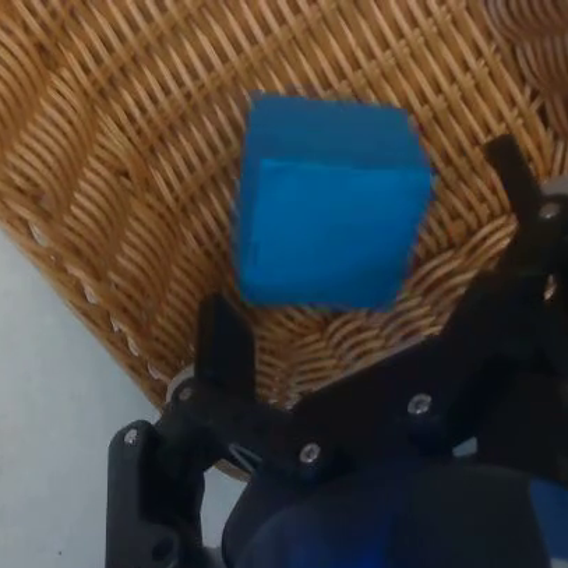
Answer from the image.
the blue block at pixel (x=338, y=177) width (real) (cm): 5.6
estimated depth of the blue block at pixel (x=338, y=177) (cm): 24.0
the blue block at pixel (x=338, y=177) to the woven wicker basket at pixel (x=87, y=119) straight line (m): 0.096
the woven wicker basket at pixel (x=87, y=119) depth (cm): 28.6
